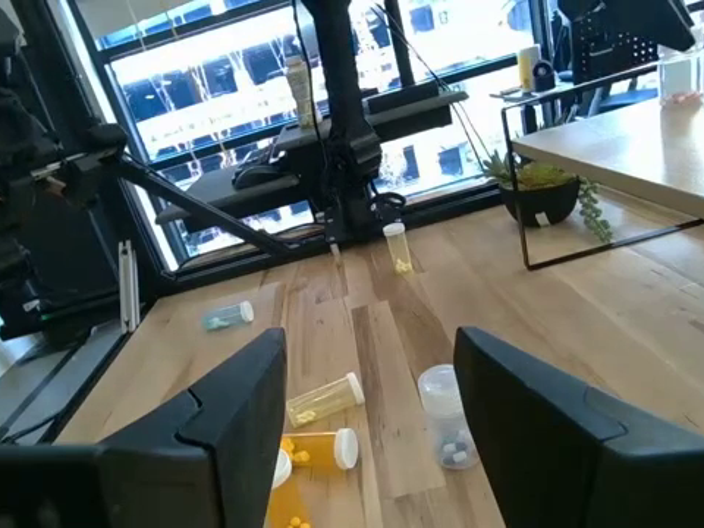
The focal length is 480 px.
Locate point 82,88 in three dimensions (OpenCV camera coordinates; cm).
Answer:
(-37.9, -24.7, 65.2)

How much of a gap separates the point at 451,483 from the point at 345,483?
0.070 metres

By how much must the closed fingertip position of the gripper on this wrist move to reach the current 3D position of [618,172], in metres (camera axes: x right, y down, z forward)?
(0.165, -0.078, 0.203)

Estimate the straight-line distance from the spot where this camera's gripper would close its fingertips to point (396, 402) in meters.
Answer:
0.288

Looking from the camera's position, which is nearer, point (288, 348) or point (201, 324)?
point (288, 348)

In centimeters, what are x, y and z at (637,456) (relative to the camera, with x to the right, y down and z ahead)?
(3.3, 2.2, 5.5)

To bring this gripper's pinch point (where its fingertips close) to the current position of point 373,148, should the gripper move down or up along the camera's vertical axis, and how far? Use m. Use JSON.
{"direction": "up", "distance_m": 0.192}

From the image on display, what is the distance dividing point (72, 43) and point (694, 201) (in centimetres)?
73.9

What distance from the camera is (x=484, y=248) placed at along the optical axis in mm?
612

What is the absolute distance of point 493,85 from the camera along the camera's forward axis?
9.508ft

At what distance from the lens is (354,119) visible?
694 mm

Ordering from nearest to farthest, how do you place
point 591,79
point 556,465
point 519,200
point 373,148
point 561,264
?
point 556,465
point 561,264
point 519,200
point 373,148
point 591,79

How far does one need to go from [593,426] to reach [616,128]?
0.426 meters

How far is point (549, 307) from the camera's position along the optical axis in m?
0.450

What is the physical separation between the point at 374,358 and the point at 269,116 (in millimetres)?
2859

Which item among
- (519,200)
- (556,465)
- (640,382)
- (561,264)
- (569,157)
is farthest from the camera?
(519,200)

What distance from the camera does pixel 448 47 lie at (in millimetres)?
3032

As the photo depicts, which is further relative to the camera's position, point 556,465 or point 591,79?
point 591,79

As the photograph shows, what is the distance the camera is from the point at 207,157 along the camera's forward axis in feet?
10.446

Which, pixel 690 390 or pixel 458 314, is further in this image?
pixel 458 314

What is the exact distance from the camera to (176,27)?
9.570 feet

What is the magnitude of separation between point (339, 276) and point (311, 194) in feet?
1.422

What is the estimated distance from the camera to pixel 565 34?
2161mm

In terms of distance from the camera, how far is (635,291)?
438 mm

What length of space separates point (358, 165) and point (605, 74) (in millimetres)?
1848

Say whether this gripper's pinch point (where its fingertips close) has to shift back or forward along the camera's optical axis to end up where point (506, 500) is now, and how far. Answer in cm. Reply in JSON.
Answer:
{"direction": "back", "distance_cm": 2.6}

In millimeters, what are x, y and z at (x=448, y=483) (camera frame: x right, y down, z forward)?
(60, 137, 299)
